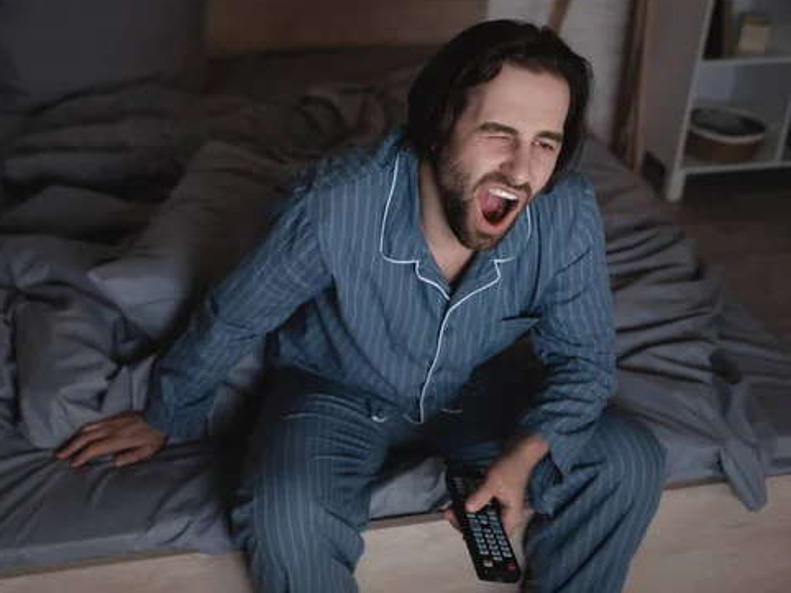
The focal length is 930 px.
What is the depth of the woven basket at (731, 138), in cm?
286.7
